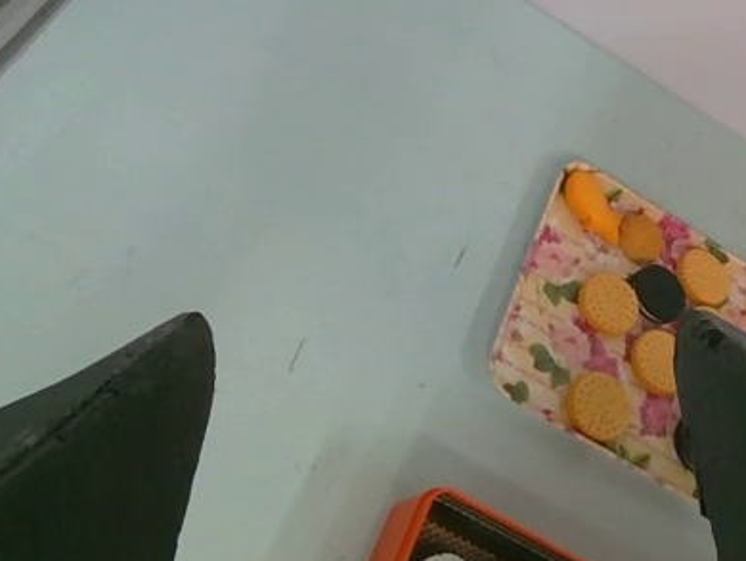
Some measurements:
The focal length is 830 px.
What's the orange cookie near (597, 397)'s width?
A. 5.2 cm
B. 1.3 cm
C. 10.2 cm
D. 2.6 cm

A

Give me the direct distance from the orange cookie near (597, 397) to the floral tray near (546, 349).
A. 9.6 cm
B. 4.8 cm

B

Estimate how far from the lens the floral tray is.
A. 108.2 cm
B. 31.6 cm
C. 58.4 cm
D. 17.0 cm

C

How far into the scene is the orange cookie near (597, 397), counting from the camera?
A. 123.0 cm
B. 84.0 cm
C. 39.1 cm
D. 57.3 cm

D

